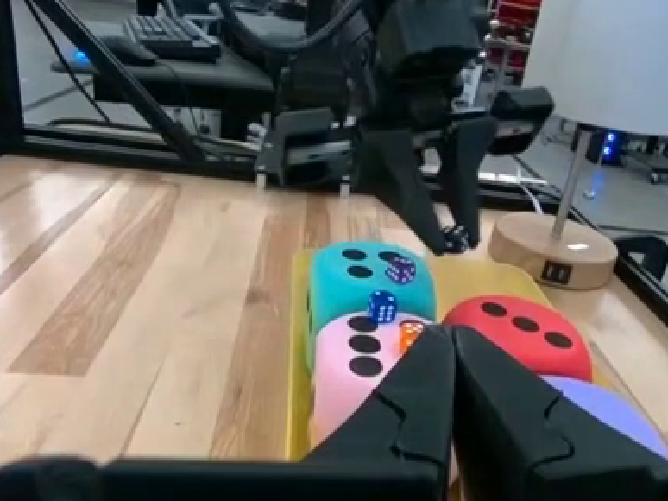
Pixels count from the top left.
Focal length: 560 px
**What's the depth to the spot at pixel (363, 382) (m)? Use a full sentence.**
In this image, the depth of the spot at pixel (363, 382) is roughly 0.271 m.

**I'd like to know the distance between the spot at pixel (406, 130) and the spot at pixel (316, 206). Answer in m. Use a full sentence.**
A straight line from the spot at pixel (406, 130) to the spot at pixel (316, 206) would be 0.372 m long.

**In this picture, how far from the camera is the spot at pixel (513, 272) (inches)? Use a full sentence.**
The spot at pixel (513, 272) appears at a camera distance of 21.4 in.

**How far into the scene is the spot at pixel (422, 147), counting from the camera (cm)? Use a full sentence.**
The spot at pixel (422, 147) has a depth from the camera of 36.3 cm.

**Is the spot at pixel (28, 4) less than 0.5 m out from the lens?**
no

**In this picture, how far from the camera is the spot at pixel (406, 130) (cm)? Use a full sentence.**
From the viewpoint of this photo, the spot at pixel (406, 130) is 33.3 cm away.

